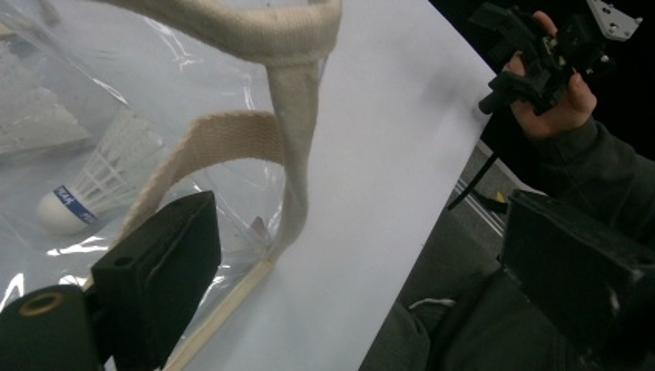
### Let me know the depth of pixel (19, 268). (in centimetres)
About 18.5cm from the camera.

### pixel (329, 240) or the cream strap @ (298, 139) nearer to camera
Looks like the cream strap @ (298, 139).

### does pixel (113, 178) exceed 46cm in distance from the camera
No

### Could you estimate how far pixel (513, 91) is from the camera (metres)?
Close to 0.355m.

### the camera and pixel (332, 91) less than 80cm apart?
Yes

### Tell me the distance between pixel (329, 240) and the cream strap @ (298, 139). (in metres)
It comes to 0.211m.

